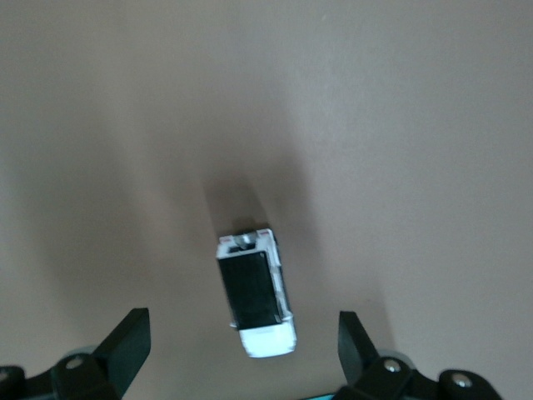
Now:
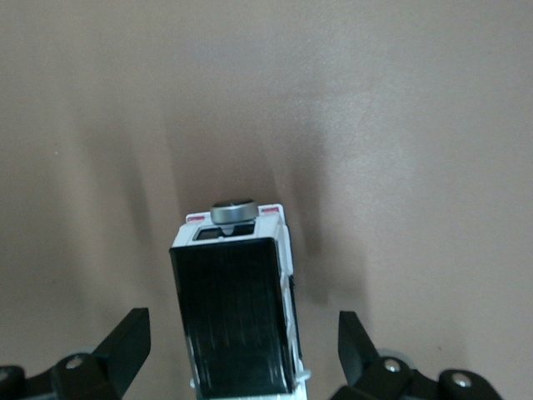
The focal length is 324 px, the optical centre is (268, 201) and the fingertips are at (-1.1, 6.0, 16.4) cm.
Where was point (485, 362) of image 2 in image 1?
[396, 305]
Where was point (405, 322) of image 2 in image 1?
[348, 283]
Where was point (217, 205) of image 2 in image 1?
[236, 231]
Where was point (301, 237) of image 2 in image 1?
[283, 230]
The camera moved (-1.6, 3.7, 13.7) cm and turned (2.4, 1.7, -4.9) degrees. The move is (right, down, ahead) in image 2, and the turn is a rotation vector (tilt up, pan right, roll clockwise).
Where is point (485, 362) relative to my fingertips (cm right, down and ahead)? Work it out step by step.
Match in image 1: (396, 305)
Lens distortion: small
Corrected for the turn = (396, 305) rotated by (-2.4, -1.7, 4.9) degrees = (377, 329)
Shift in x = 377 − 485 = -108 px
Pixels from centre = 377 − 268 = 109 px
Depth = (focal length × move right − pixels from centre × move ahead) ÷ shift = (324 × (-1.6) − 109 × 13.7) ÷ (-108) = (-518.4 − 1493.3) ÷ (-108) = -2011.7 ÷ (-108) = 18.6 cm
Right of the camera ≈ 12.7 cm
Down from the camera ≈ 9.4 cm
From the fingertips = (right, down, depth) − fingertips = (12.7, 9.4, 18.6) − (-1.1, 6.0, 16.4) = (13.8, 3.4, 2.2) cm
Between the fingers? no
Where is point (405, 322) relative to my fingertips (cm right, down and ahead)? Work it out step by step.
Match in image 1: (348, 283)
Lens distortion: small
Corrected for the turn = (348, 283) rotated by (-2.4, -1.7, 4.9) degrees = (331, 303)
Shift in x = 331 − 405 = -74 px
Pixels from centre = 331 − 268 = 63 px
Depth = (focal length × move right − pixels from centre × move ahead) ÷ shift = (324 × (-1.6) − 63 × 13.7) ÷ (-74) = (-518.4 − 863.1) ÷ (-74) = -1381.5 ÷ (-74) = 18.7 cm
Right of the camera ≈ 7.9 cm
Down from the camera ≈ 7.1 cm
From the fingertips = (right, down, depth) − fingertips = (7.9, 7.1, 18.7) − (-1.1, 6.0, 16.4) = (9.0, 1.1, 2.3) cm
Between the fingers? no
